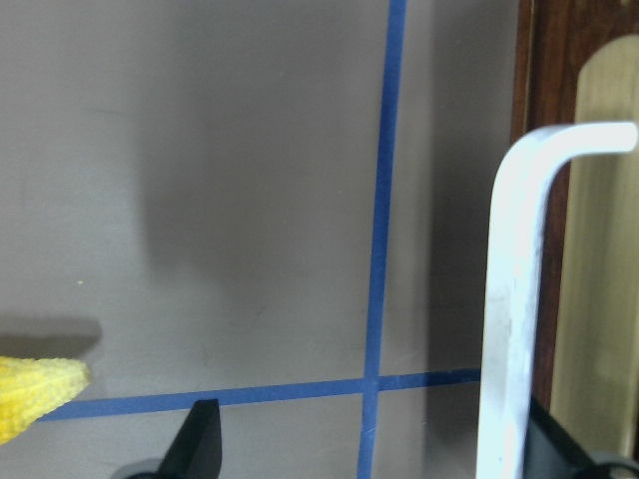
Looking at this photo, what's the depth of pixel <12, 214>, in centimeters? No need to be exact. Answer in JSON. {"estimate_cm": 22}
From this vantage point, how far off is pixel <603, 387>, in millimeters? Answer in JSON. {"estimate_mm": 178}
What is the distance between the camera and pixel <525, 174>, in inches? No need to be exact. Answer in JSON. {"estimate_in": 6}
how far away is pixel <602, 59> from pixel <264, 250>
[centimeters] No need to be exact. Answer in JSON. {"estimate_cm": 18}
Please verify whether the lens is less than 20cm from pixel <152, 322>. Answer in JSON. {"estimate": false}
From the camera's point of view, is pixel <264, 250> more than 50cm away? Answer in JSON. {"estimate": false}
